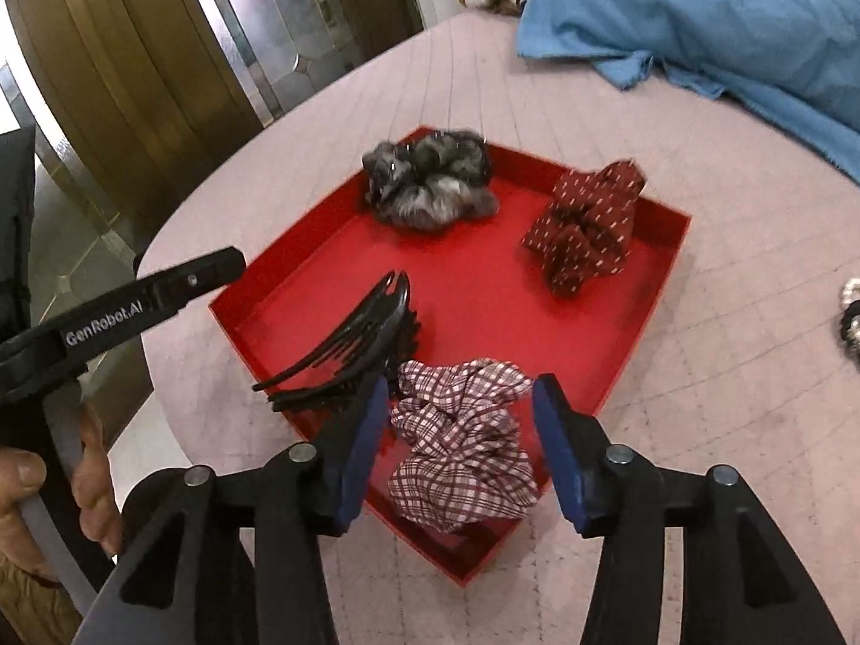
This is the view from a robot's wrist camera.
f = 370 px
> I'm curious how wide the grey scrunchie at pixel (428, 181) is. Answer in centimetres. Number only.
9.5
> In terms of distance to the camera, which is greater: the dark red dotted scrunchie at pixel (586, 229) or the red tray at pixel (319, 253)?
red tray
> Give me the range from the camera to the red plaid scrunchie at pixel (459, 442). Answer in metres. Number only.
0.141
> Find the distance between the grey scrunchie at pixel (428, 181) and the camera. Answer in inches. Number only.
9.9
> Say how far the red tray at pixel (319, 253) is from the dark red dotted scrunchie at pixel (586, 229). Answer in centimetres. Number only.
19.9
